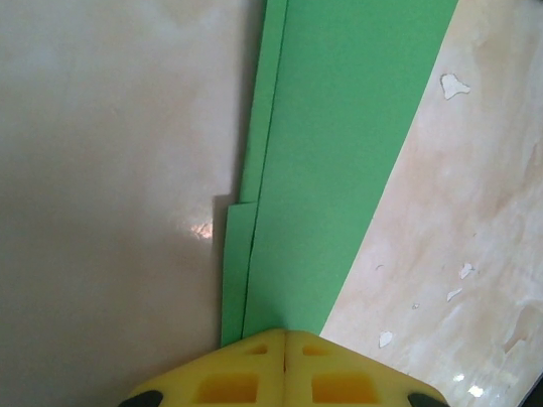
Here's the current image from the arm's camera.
In this photo, of the spot at pixel x=464, y=4 and the spot at pixel x=478, y=379, the more distant one is the spot at pixel x=478, y=379.
In the real scene, the spot at pixel x=268, y=261 and the spot at pixel x=373, y=323 are separated by 2 inches, point to point.
In the depth comparison of the spot at pixel x=268, y=261 and the spot at pixel x=373, y=323, the closer one is the spot at pixel x=268, y=261.
Of the spot at pixel x=397, y=22 and the spot at pixel x=489, y=276, the shallower in depth is the spot at pixel x=397, y=22.
The spot at pixel x=249, y=142 is at a depth of 3 inches.
